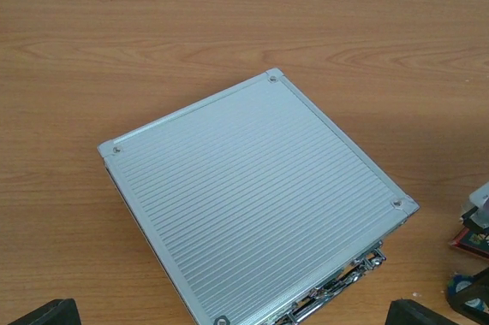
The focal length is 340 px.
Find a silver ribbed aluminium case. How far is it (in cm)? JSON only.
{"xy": [255, 202], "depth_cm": 27.3}
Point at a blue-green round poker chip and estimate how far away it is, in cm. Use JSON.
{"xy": [459, 281], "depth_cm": 33.9}
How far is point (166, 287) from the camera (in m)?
0.317
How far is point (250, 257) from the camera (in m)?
0.252
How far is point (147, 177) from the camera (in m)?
0.281
